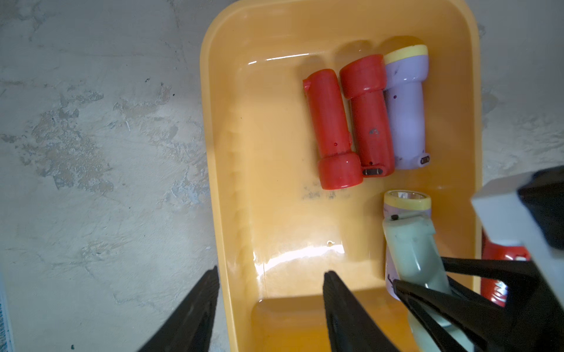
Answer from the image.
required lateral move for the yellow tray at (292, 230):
right
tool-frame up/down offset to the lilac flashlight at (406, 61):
9.1 cm up
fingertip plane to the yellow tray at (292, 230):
13.1 cm
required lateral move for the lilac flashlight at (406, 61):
right
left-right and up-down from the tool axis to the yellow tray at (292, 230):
2.4 cm right, 8.8 cm down
